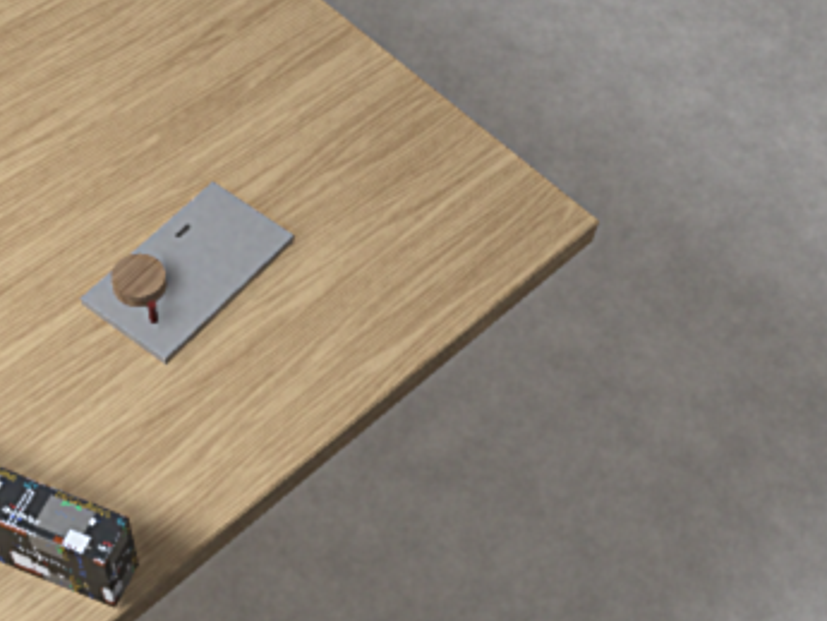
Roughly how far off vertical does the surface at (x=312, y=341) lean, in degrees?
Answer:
Approx. 90°.
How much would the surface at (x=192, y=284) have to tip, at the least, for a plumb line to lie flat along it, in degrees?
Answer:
Approx. 90°.
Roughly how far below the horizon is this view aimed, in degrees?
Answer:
Approx. 56°.
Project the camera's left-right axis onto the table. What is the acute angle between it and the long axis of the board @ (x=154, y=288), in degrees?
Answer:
Approx. 54°.
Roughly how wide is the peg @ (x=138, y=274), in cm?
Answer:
Approx. 4 centimeters.
